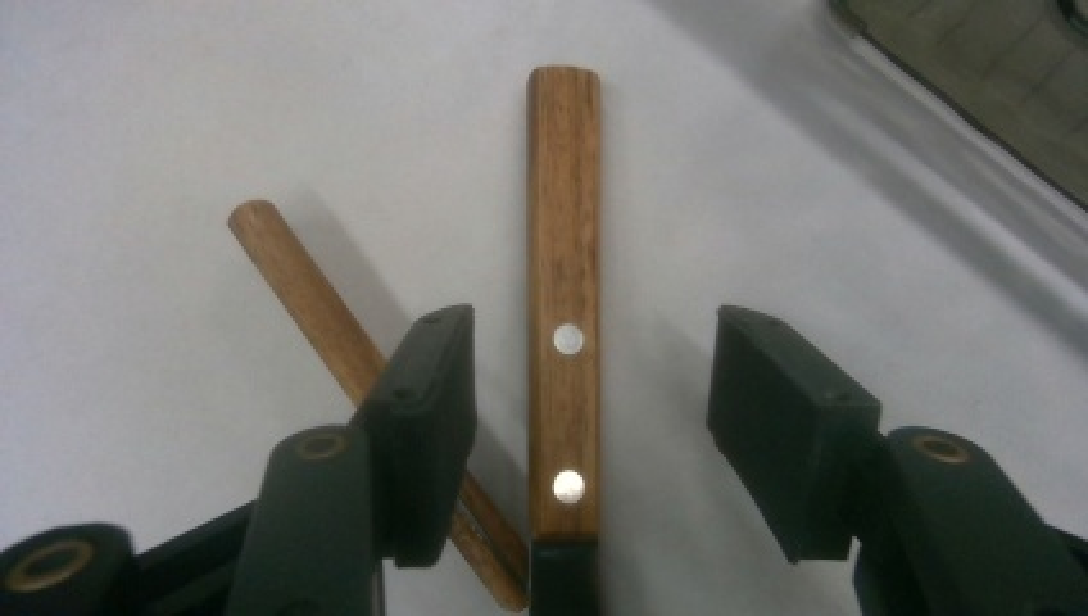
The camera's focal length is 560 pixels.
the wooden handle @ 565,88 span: 3.8 inches.
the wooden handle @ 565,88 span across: 0.5 inches.
